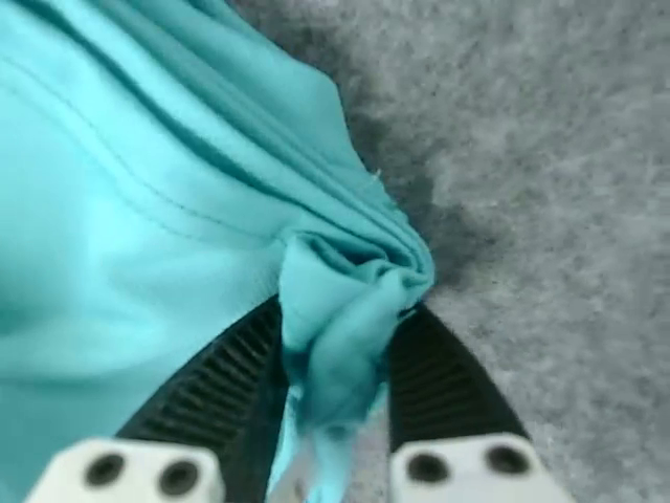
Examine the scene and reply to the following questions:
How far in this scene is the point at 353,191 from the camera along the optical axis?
11.2 centimetres

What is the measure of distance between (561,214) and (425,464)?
59 mm

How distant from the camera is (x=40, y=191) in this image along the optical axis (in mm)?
121

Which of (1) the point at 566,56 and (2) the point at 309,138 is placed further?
(2) the point at 309,138

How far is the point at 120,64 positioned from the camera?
0.105 metres

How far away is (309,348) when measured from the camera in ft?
0.372

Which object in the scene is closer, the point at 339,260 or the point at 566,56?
the point at 566,56

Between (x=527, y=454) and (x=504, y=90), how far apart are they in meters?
0.067

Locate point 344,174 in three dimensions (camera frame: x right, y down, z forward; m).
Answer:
(0.004, -0.017, 0.114)

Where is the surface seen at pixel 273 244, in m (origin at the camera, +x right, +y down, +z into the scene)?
(-0.014, 0.000, 0.121)

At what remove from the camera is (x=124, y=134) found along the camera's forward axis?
11.0cm

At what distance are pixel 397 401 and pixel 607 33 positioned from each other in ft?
0.259

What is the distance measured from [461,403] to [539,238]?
4.1cm

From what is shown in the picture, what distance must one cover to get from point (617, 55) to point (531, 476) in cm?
7.6

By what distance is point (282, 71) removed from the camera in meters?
0.105

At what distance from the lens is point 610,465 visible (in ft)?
0.410

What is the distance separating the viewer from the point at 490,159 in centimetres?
10.0

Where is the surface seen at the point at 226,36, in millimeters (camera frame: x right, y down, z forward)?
(-22, -45, 104)

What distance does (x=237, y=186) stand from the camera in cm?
11.3
